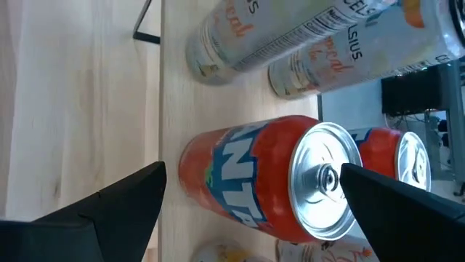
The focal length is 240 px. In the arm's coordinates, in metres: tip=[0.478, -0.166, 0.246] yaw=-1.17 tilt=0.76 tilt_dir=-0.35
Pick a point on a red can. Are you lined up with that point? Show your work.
Red can: pixel (280, 183)
Going straight down, the gripper lands at: (259, 170)
Offset right in the picture ≈ 0.003 m
Offset up in the picture ≈ -0.006 m
Picture right, in the arm's axes = (cos(yaw), sin(yaw)) = (cos(-1.17), sin(-1.17)) = (0.390, -0.921)
Picture up, in the arm's axes = (-sin(yaw), cos(yaw)) = (0.921, 0.390)
Move = offset right * picture right + offset up * picture up = 0.003 * (0.390, -0.921) + (-0.006) * (0.921, 0.390) = (-0.004, -0.005) m
Target = tip + move = (0.478, -0.166) + (-0.004, -0.005) = (0.474, -0.171) m
Distance to move = sqrt((-0.004)^2 + (-0.005)^2) = 0.006 m
Lined up (within 0.02 m)? 0.006 < 0.02, so yes
